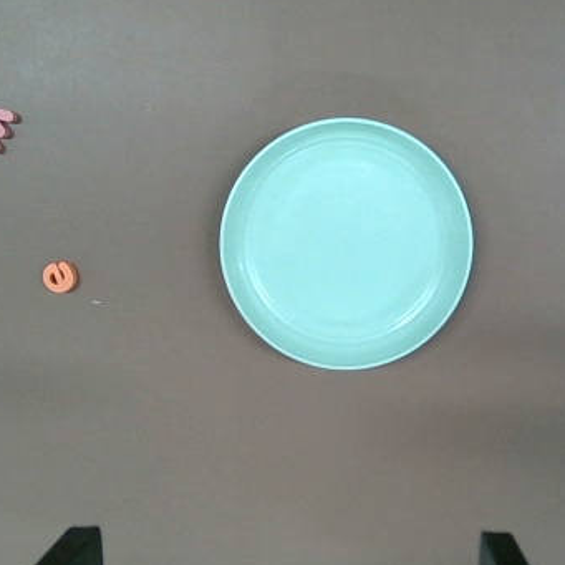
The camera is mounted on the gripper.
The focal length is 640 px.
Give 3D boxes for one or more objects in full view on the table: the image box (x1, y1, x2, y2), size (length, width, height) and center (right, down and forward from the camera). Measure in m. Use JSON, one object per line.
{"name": "turquoise plate", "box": [220, 118, 472, 369], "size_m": [0.193, 0.193, 0.020], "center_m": [0.051, -0.028, 0.517]}

